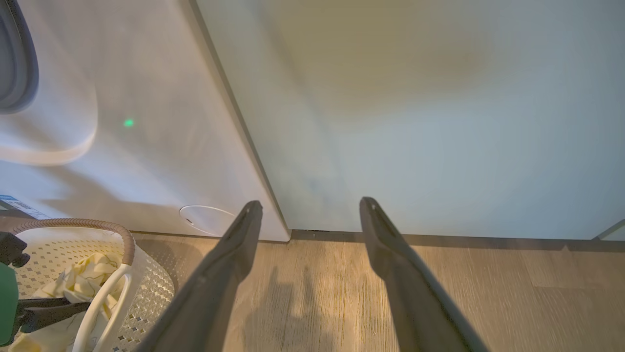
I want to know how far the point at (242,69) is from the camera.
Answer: 16.4 cm
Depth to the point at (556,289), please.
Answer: 33.8 cm
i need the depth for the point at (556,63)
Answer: 13.8 cm
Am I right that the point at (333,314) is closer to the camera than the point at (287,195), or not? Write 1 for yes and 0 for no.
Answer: 0
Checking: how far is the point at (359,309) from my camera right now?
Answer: 35.7 cm
